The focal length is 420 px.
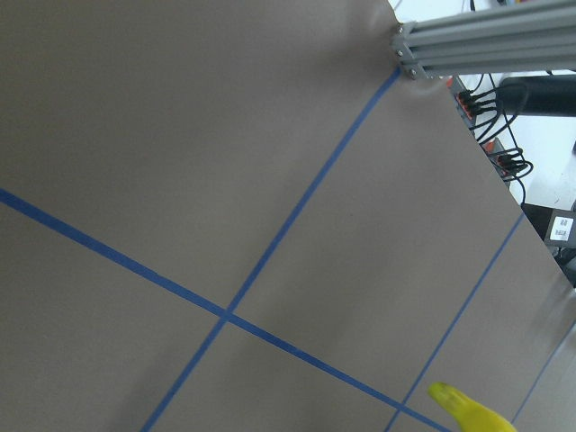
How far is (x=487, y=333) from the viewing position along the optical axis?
2.533 ft

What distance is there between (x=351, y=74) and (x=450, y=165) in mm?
224

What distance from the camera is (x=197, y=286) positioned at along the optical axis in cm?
44.8

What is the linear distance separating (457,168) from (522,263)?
28.9cm

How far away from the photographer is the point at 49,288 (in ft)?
1.23

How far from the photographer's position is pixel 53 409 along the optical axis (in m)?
0.40

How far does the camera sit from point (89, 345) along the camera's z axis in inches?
15.92

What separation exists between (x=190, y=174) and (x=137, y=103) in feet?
0.27

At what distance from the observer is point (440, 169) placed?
1.966 ft

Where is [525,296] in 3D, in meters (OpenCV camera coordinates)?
(0.461, 0.153, 0.810)

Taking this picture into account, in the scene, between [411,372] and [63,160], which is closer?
[63,160]

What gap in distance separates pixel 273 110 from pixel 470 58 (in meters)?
0.21

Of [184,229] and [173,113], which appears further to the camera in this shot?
[184,229]

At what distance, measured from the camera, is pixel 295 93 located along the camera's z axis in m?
0.45

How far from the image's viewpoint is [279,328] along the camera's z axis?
1.705 ft

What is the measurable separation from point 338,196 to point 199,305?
0.21 m

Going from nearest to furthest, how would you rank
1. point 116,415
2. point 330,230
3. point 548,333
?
point 116,415
point 330,230
point 548,333

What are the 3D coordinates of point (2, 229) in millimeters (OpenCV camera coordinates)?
(-237, 10, 345)

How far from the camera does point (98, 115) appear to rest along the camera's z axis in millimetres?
362

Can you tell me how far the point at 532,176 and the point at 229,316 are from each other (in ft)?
2.50

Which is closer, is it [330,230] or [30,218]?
[30,218]

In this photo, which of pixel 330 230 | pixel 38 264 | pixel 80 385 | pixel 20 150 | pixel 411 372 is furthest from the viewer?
pixel 411 372

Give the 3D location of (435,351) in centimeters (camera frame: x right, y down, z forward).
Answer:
(24.7, 22.5, 70.1)
